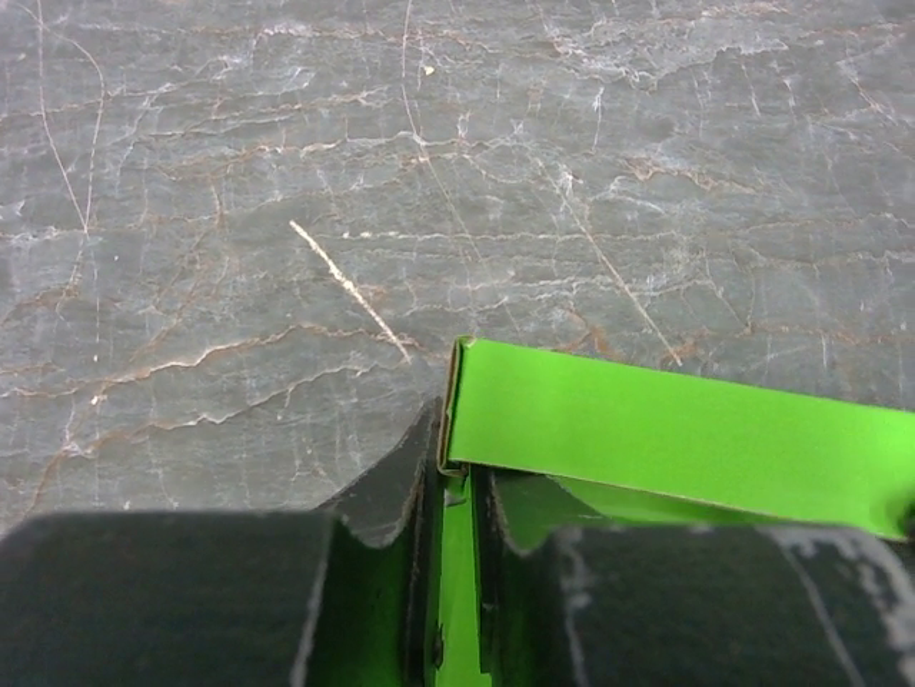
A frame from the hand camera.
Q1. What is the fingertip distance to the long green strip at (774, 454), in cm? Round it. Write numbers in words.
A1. eight centimetres

